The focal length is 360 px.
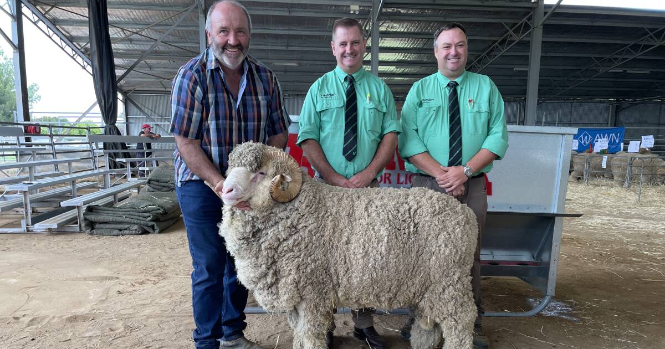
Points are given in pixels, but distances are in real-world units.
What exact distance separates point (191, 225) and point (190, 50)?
15.9 m

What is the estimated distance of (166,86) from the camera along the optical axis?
76.0 feet

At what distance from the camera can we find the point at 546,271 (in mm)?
3396

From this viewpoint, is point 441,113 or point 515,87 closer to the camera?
point 441,113

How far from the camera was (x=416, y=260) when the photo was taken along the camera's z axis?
2.27 m

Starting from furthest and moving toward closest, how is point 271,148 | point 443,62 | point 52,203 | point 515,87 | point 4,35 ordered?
point 515,87
point 4,35
point 52,203
point 443,62
point 271,148

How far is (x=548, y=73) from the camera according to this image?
21.7 meters

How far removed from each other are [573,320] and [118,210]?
23.1ft

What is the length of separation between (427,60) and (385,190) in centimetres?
1706

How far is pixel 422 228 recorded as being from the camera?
7.47 ft

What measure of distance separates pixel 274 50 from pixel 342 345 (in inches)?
621

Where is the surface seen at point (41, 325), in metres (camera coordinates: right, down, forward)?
(-2.55, 1.32, 3.14)

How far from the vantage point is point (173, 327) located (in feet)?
10.4

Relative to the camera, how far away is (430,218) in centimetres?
229

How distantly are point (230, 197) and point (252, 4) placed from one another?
38.9ft

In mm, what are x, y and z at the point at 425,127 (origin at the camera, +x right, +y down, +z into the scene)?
(704, -360, 2717)

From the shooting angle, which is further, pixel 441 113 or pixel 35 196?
pixel 35 196

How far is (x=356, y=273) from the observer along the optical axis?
224 cm

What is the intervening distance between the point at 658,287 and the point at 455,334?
3592mm

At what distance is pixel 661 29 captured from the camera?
1468 centimetres

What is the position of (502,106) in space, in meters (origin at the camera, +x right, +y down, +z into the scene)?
(1.26, -0.51, 2.66)

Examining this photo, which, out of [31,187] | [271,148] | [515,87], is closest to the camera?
[271,148]

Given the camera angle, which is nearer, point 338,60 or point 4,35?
point 338,60
